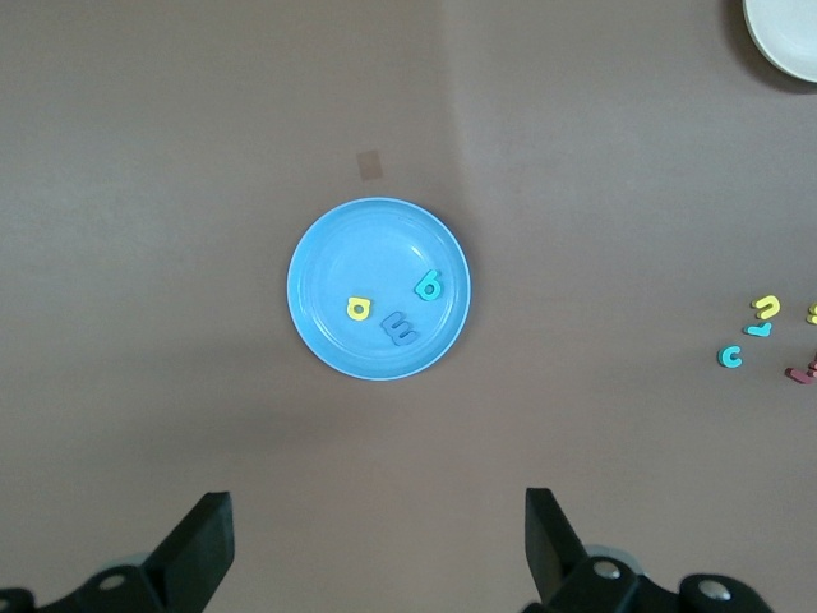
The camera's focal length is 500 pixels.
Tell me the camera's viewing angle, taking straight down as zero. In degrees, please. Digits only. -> 7
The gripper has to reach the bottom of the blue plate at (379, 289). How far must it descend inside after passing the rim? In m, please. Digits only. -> 0.018
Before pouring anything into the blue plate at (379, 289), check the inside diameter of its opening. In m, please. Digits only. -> 0.186
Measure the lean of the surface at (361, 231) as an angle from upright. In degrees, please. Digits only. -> 79
